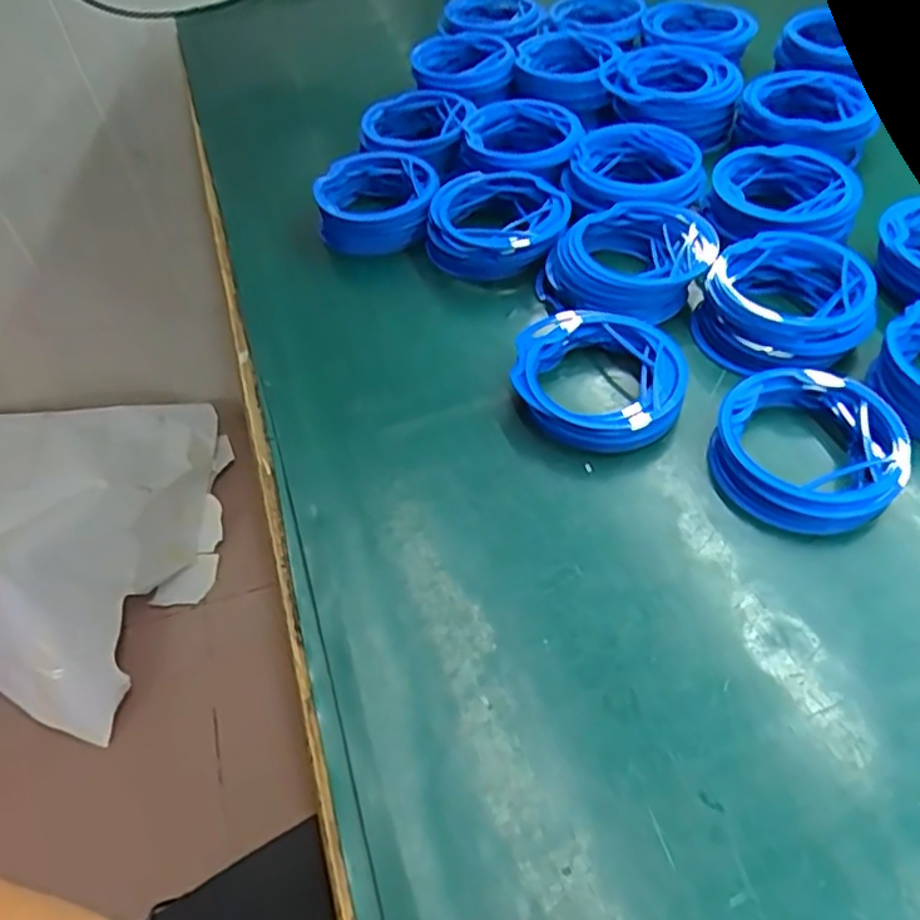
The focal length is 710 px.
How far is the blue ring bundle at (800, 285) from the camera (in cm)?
45.9
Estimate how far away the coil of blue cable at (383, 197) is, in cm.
56.6
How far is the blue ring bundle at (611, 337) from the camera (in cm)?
43.5
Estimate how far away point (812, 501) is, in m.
0.382
